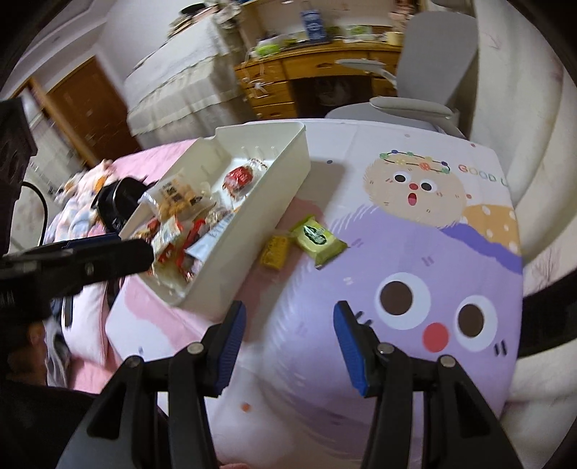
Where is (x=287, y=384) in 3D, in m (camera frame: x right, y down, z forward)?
(-0.002, 0.148, 0.210)

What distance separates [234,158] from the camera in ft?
1.498

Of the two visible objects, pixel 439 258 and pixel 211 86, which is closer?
pixel 439 258

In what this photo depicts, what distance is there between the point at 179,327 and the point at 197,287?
0.419 ft

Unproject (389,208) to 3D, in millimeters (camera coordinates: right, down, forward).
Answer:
(140, -56, 285)

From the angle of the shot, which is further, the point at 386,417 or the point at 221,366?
the point at 221,366

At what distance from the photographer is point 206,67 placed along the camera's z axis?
1018 millimetres

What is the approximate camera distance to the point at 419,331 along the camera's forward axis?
0.644 ft

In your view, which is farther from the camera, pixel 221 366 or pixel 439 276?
pixel 439 276

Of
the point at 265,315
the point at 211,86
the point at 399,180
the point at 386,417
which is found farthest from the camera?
the point at 211,86

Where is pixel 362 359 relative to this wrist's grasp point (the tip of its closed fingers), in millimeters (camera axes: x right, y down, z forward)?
(27, 6, -55)

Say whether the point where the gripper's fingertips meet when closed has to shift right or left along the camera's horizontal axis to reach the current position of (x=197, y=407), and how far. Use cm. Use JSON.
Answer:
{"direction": "left", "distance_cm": 2.9}

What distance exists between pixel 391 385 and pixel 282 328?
7.76 inches

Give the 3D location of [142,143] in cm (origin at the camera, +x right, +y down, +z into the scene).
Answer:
(-167.7, -119.4, 188.9)

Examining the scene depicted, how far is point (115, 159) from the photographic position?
2.285 m

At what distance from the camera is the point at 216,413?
0.675 ft

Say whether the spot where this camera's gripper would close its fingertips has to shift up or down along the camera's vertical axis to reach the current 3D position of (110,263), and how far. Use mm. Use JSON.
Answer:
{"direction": "up", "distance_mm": 29}

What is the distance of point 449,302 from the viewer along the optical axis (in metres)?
0.199

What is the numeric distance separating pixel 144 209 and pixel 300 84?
1.327 meters

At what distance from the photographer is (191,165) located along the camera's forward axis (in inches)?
15.92

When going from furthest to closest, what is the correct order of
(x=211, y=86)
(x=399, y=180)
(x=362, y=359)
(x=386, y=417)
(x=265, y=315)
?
(x=211, y=86)
(x=399, y=180)
(x=265, y=315)
(x=362, y=359)
(x=386, y=417)

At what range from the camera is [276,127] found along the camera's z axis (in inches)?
13.20

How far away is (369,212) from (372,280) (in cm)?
10.0

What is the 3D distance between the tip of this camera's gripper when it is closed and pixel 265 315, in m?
0.140

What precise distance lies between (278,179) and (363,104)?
0.853 meters

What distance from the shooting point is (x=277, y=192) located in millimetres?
293

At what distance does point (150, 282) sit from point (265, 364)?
0.185 meters
